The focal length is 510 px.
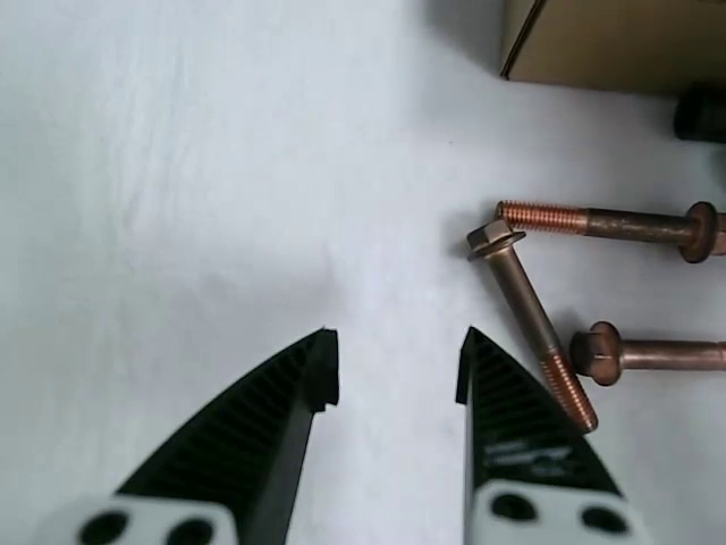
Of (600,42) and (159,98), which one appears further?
(159,98)

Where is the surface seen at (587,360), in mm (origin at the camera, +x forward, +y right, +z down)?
(162, 70, 28)

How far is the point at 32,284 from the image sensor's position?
0.183 m

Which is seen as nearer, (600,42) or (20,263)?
(600,42)

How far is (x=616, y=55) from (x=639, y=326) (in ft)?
0.298

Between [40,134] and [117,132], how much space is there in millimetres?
29

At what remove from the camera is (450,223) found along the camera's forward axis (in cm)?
18.4

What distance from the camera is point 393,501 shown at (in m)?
0.167

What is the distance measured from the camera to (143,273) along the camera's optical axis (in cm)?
18.2

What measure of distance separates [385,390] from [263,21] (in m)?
0.148

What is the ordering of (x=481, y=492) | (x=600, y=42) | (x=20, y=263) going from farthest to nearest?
(x=20, y=263) > (x=600, y=42) > (x=481, y=492)

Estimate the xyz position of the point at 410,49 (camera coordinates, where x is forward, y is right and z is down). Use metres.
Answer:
(0.197, 0.018, -0.085)

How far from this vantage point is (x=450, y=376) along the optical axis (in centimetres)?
17.4

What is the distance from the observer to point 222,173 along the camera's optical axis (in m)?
0.189

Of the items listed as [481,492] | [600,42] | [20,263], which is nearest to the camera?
[481,492]

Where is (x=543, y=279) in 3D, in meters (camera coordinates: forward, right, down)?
(0.179, 0.063, 0.003)

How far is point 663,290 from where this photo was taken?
0.584 ft

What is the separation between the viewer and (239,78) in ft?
0.643

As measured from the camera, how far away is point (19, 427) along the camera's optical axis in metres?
0.174

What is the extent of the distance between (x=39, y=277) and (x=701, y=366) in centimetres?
22.7

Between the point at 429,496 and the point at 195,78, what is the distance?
6.79 inches

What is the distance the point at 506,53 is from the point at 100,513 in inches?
7.18

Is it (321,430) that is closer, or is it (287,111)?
(321,430)
